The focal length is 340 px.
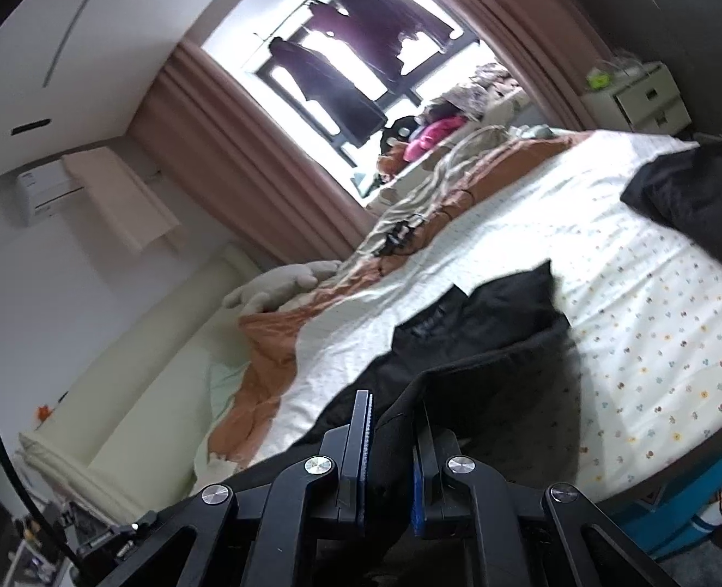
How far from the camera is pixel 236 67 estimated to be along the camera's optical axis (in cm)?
199.4

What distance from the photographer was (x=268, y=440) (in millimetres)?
861

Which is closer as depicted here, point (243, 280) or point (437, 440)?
point (437, 440)

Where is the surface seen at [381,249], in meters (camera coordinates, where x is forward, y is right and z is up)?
(1.163, 0.071, 0.151)

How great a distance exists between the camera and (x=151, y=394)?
47.89 inches

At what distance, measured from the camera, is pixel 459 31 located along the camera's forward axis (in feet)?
6.32

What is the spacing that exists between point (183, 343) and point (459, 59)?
267.3 cm

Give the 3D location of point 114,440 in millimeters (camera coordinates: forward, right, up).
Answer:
(984, -1010, -561)

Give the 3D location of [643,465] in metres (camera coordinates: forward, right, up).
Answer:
(0.179, 0.237, -0.142)

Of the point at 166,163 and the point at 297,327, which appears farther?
the point at 166,163

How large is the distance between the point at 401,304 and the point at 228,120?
62.59 inches

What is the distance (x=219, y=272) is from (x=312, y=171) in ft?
2.73

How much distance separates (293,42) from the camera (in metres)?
1.90

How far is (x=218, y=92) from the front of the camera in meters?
1.60

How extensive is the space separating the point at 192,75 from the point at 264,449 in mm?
2090

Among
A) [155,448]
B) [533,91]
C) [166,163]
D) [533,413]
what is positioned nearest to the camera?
[533,413]

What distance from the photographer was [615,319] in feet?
1.02

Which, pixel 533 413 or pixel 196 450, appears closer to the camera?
pixel 533 413

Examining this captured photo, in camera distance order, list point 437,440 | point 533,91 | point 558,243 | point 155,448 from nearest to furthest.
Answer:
1. point 437,440
2. point 558,243
3. point 155,448
4. point 533,91

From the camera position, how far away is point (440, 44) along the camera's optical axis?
1.69m

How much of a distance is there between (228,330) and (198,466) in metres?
0.76

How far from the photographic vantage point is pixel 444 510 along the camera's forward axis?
6.3cm

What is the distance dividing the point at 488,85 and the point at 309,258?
1512 millimetres
